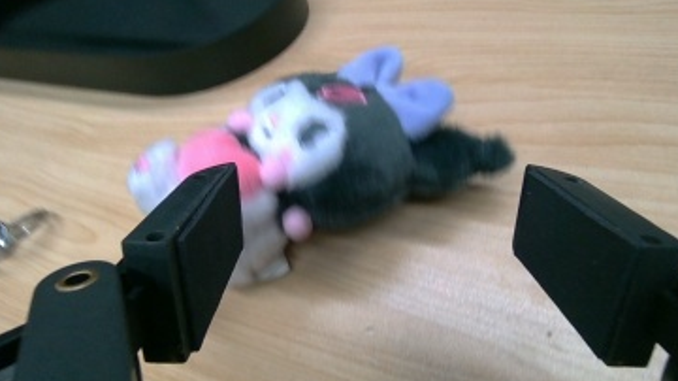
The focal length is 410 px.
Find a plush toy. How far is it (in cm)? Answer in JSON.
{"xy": [339, 146], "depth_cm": 13.7}
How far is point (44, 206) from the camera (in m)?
0.207
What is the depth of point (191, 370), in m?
0.142
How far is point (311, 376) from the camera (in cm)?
13.4
